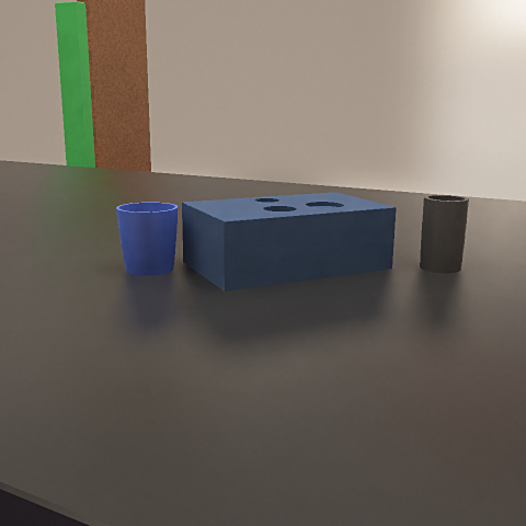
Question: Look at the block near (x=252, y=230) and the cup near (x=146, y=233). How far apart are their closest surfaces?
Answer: approximately 0.4 inches

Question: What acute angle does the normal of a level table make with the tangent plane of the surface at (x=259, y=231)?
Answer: approximately 0°

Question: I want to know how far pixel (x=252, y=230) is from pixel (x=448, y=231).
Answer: approximately 8.2 inches

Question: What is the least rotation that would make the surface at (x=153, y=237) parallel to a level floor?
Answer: approximately 85°

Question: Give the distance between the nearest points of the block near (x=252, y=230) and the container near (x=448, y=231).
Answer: approximately 1.2 inches

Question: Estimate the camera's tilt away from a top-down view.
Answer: approximately 75°

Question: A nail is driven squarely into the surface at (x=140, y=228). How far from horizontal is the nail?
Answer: approximately 4°

